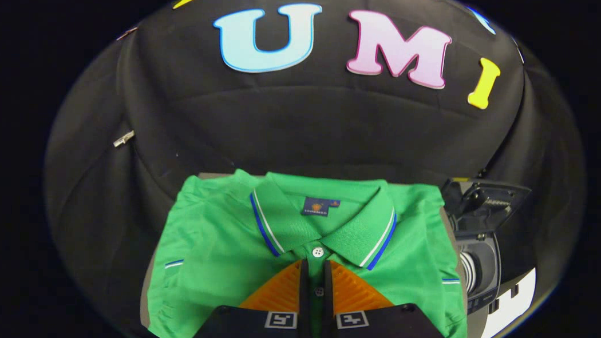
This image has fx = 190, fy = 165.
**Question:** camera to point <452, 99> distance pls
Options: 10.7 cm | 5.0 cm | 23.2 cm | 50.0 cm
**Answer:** 50.0 cm

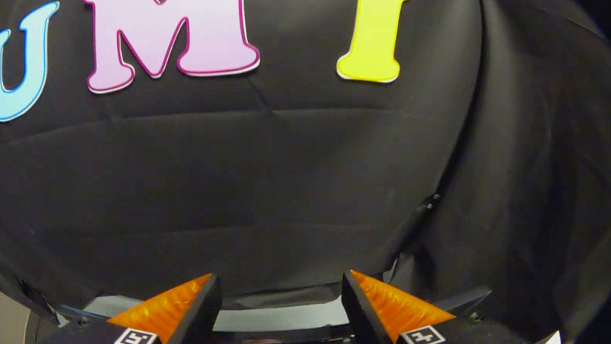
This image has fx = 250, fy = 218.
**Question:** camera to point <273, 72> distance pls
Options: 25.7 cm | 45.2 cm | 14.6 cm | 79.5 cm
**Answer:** 45.2 cm

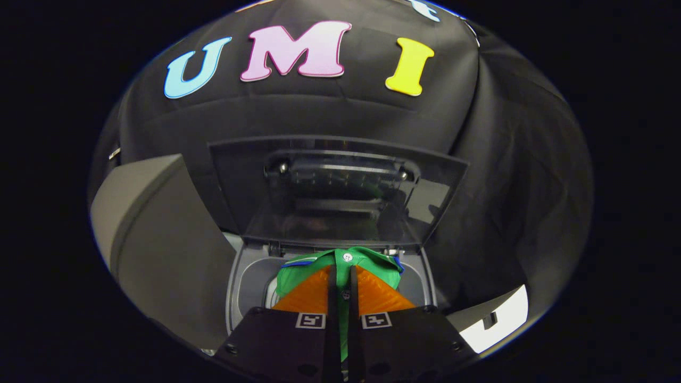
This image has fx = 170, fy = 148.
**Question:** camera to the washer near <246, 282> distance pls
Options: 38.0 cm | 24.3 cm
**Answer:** 24.3 cm

